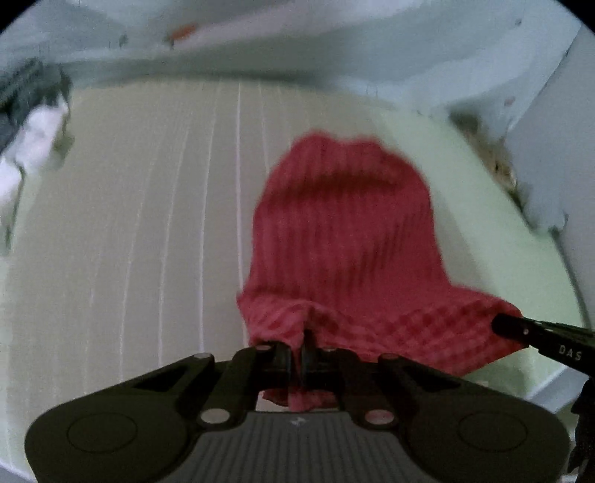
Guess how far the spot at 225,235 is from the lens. 27.9 cm.
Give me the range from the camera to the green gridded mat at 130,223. 25.9 cm.
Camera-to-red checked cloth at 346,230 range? 27.8 cm.
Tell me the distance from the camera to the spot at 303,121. 42.8 cm.
